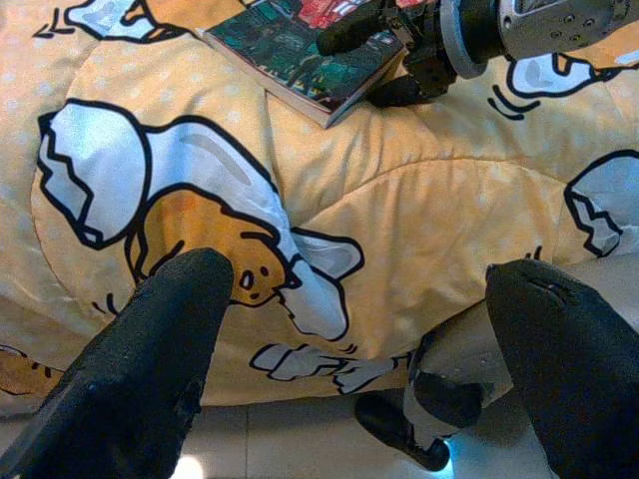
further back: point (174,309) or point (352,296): point (352,296)
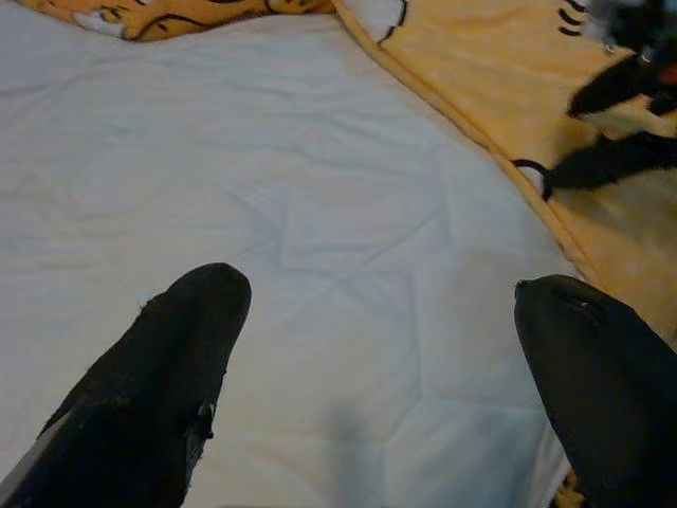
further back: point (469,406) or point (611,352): point (469,406)
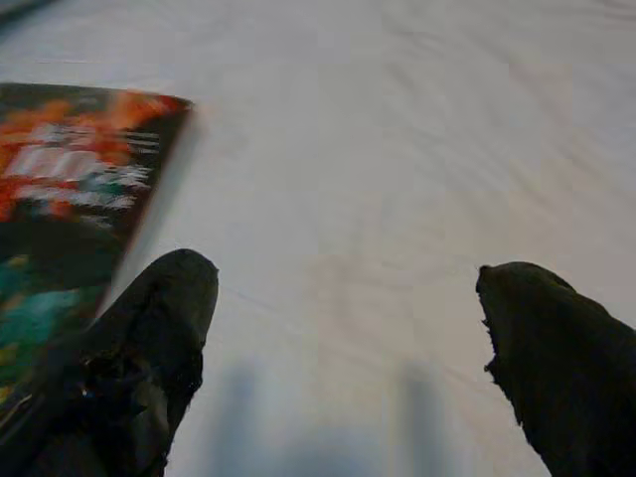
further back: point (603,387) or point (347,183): point (347,183)
